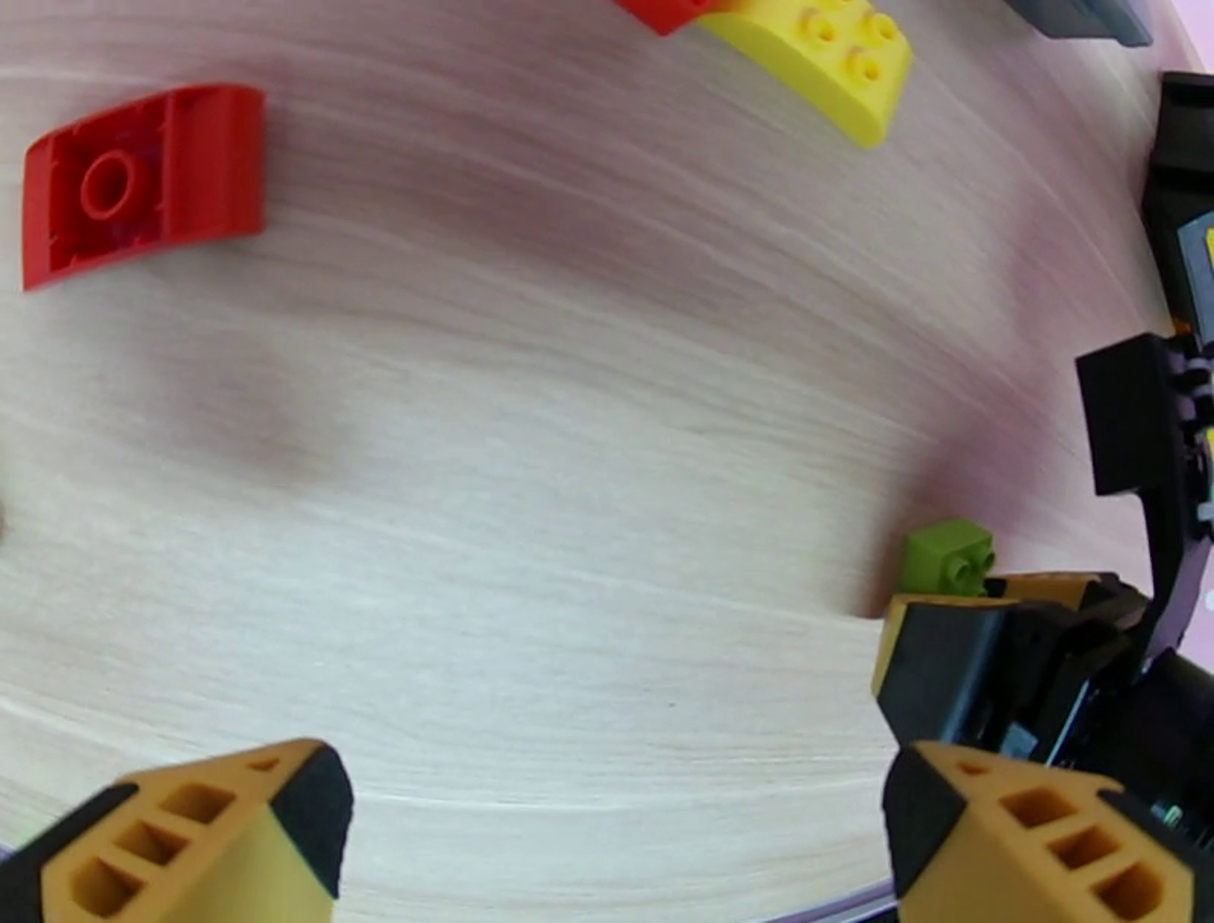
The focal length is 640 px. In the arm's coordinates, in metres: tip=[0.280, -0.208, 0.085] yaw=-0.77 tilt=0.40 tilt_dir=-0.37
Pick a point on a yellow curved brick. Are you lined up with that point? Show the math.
Yellow curved brick: pixel (820, 53)
Spot straight below the gripper: (505, 575)
Gap right in the picture ~ 0.074 m
Gap up in the picture ~ 0.133 m
Picture right, in the arm's axes = (cos(yaw), sin(yaw)) = (cos(-0.77), sin(-0.77)) = (0.718, -0.696)
Picture up, in the arm's axes = (-sin(yaw), cos(yaw)) = (0.696, 0.718)
Move = gap right * picture right + gap up * picture up = 0.074 * (0.718, -0.696) + 0.133 * (0.696, 0.718) = (0.146, 0.044) m
Target = tip + move = (0.280, -0.208) + (0.146, 0.044) = (0.426, -0.164) m
Distance to move = sqrt(0.146**2 + 0.044**2) = 0.152 m
Lined up (within 0.02 m)? 0.152 >= 0.02, so no
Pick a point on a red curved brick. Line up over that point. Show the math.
Red curved brick: pixel (143, 181)
Spot straight below the gripper: (505, 575)
Gap right in the picture ~ -0.075 m
Gap up in the picture ~ 0.100 m
Picture right, in the arm's axes = (cos(yaw), sin(yaw)) = (cos(-0.77), sin(-0.77)) = (0.718, -0.696)
Picture up, in the arm's axes = (-sin(yaw), cos(yaw)) = (0.696, 0.718)
Move = gap right * picture right + gap up * picture up = -0.075 * (0.718, -0.696) + 0.100 * (0.696, 0.718) = (0.016, 0.124) m
Target = tip + move = (0.280, -0.208) + (0.016, 0.124) = (0.296, -0.084) m
Distance to move = sqrt(0.016**2 + 0.124**2) = 0.125 m
Lined up already (within 0.02 m)? 0.125 >= 0.02, so no
